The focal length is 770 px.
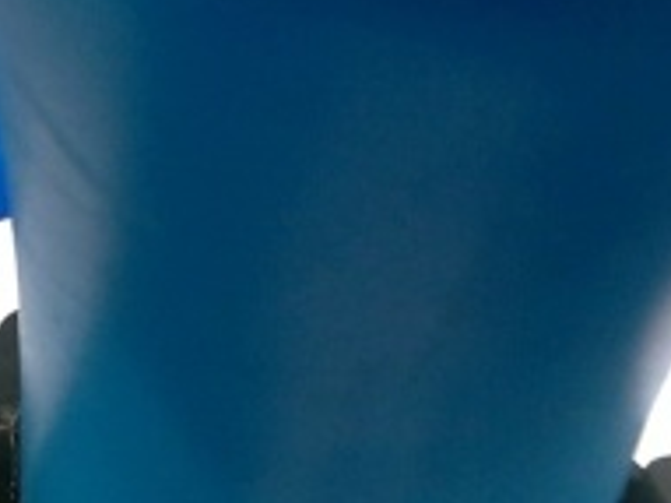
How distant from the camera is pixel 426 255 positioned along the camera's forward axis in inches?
1.98

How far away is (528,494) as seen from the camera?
64mm

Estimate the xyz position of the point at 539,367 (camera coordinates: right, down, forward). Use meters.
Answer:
(0.014, 0.008, 0.057)

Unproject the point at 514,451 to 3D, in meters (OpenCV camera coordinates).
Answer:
(0.013, 0.015, 0.060)

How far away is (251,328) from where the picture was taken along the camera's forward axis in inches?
2.04

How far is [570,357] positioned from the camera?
57mm

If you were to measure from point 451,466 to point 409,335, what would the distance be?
1.3 cm

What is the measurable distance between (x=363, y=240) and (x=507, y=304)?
11mm

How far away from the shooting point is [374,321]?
5.2cm

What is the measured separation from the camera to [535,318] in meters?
0.054

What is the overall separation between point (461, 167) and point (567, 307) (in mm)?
14

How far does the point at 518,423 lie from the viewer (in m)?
0.059

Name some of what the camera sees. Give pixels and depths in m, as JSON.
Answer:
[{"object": "bottle", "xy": [349, 290], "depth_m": 0.051}]

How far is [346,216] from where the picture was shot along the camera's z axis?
4.8 cm
